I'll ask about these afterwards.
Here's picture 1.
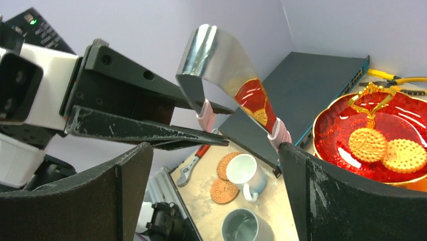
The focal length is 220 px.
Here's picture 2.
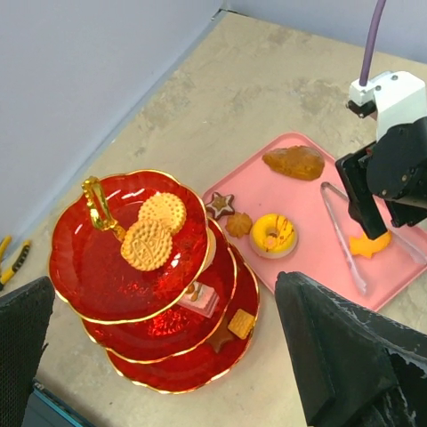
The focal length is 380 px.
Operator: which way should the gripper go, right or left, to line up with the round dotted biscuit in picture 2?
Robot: left
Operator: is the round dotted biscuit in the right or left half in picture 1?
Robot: right
